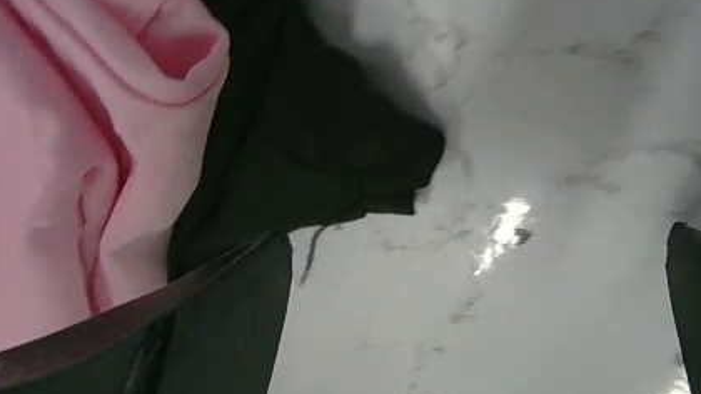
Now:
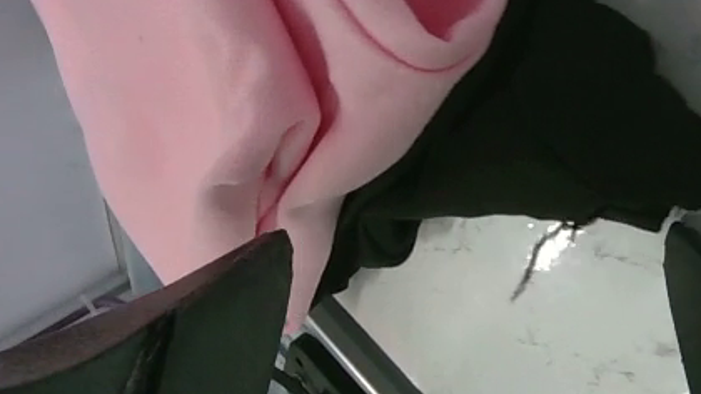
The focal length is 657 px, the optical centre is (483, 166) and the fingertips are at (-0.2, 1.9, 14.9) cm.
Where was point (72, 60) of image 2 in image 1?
out of view
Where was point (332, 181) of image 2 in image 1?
[138, 215]
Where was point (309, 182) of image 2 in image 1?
[121, 224]
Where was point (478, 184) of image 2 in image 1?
[263, 203]
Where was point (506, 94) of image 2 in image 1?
[262, 122]
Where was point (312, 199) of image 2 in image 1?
[128, 239]
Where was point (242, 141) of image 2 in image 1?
[48, 189]
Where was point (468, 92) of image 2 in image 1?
[234, 130]
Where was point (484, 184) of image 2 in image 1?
[268, 202]
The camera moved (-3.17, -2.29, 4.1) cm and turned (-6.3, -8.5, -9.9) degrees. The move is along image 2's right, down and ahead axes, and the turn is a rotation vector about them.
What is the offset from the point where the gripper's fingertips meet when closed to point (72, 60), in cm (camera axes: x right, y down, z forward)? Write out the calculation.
Same point in image 1: out of view, so can't triangulate
Depth by eye ≈ 18.8 cm
Right of the camera ≈ -11.9 cm
Down from the camera ≈ -3.1 cm
Offset = (right, down, depth) − fingertips = (-11.9, -3.1, 18.8) − (-0.2, 1.9, 14.9) = (-11.7, -5.0, 3.9) cm
Is that point where the fingertips would close? no
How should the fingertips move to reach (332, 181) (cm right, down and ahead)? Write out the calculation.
Same point in image 1: (138, 215)
Lens distortion: small
Corrected for the turn = (138, 215) rotated by (6.3, 8.5, 9.9) degrees = (256, 94)
Parallax in y = 94 − 181 = -87 px
Pixels from centre = 94 − 166 = -72 px
Depth = (focal length × move down − pixels from centre × move ahead) / parallax = (657 × (-2.29) − (-72) × 4.1) / (-87) = (-1504.53 − (-295.2)) / (-87) = -1209.33 / (-87) = 13.9 cm
Right of the camera = (x − centre x) × depth / focal length = (332 − 483) × 13.9 / 657 = -3.2 cm
Down from the camera = (y − centre y) × depth / focal length = (181 − 166) × 13.9 / 657 = 0.3 cm
Offset = (right, down, depth) − fingertips = (-3.2, 0.3, 13.9) − (-0.2, 1.9, 14.9) = (-3.0, -1.6, -1.0) cm
Is that point where the fingertips would close? no
